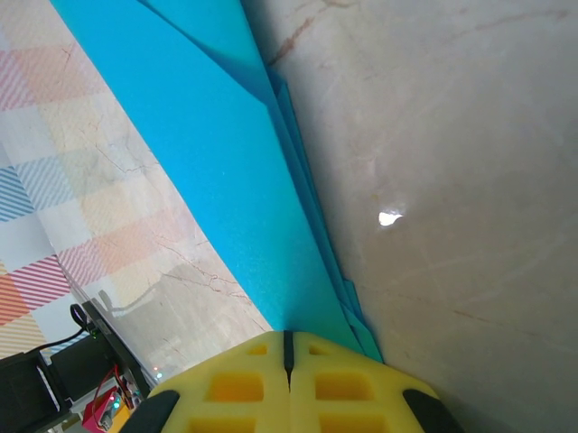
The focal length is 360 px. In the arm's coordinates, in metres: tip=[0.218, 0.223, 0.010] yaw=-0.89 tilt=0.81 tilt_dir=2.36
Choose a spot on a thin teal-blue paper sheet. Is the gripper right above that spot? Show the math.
Thin teal-blue paper sheet: at (179, 62)
Going straight down, the gripper lands at: (300, 343)
Offset right in the picture ~ -0.026 m
Offset up in the picture ~ 0.068 m
Picture right, in the arm's axes = (cos(yaw), sin(yaw)) = (cos(-0.89), sin(-0.89)) = (0.629, -0.777)
Picture up, in the arm's axes = (-sin(yaw), cos(yaw)) = (0.777, 0.629)
Move = offset right * picture right + offset up * picture up = -0.026 * (0.629, -0.777) + 0.068 * (0.777, 0.629) = (0.036, 0.063) m
Target = tip + move = (0.218, 0.223) + (0.036, 0.063) = (0.254, 0.286) m
Distance to move = sqrt(0.036**2 + 0.063**2) = 0.073 m
Lined up (within 0.02 m)? 0.073 >= 0.02, so no
